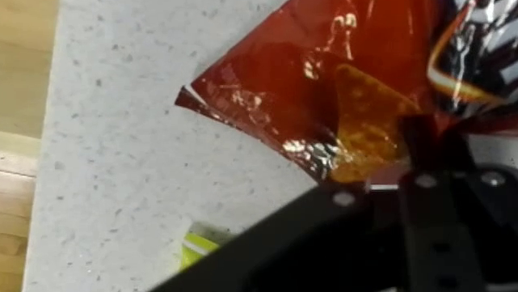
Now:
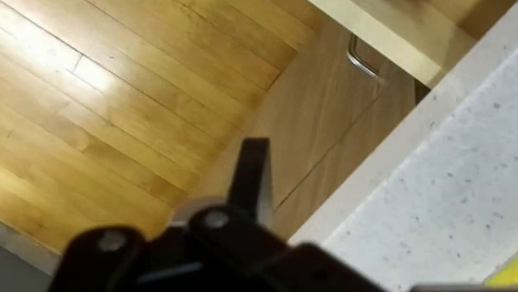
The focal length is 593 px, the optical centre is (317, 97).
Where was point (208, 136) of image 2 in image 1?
hidden
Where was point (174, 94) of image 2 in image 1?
hidden
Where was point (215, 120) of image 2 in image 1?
hidden
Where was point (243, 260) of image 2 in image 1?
on the gripper
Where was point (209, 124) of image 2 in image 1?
hidden
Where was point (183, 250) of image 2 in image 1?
on the gripper
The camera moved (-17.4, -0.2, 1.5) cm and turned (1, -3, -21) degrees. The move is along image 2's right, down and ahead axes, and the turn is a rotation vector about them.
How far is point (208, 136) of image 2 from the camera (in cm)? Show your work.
Same point in image 1: hidden, so can't triangulate
Estimated depth ≈ 144.7 cm
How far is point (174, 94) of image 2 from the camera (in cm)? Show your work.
Same point in image 1: hidden, so can't triangulate
Estimated depth ≈ 140.8 cm
